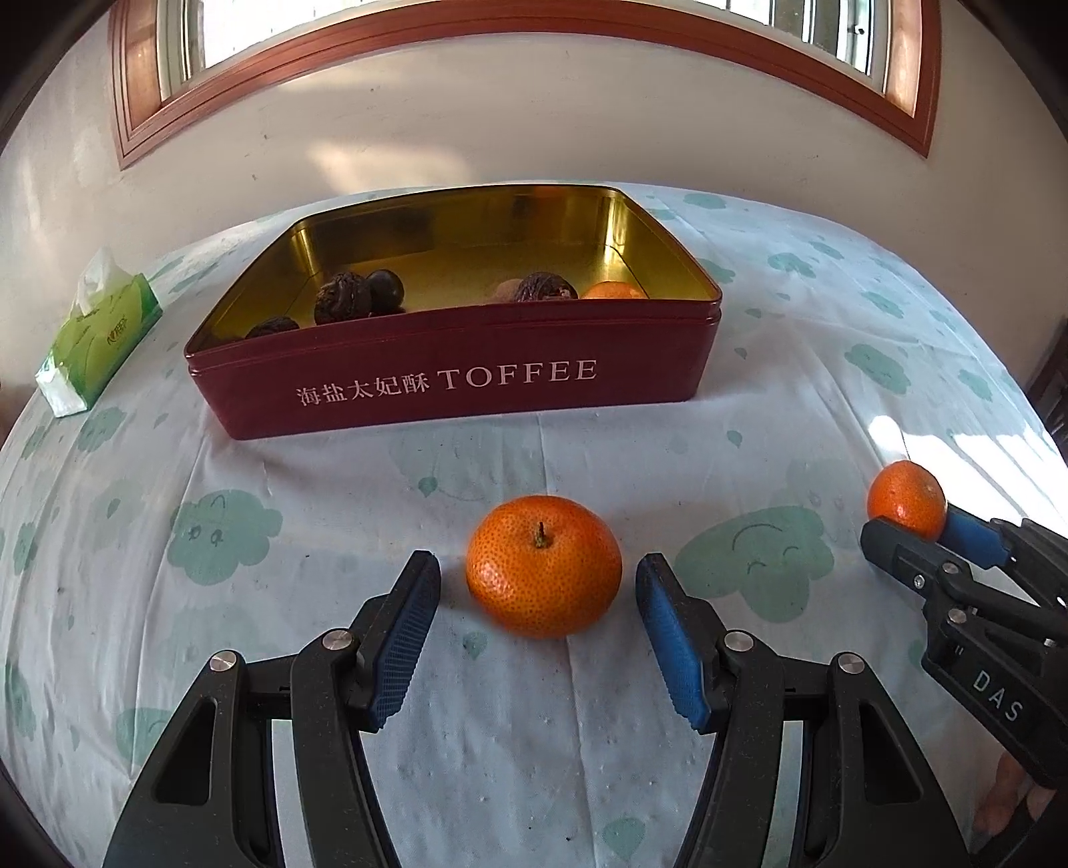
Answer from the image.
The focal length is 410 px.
Is the tangerine at (543, 559) or the dark wrinkled fruit at (342, 300) the nearer one? -> the tangerine
check: width of the tangerine at (543, 559) < 2.7 centimetres? Answer yes or no. -> no
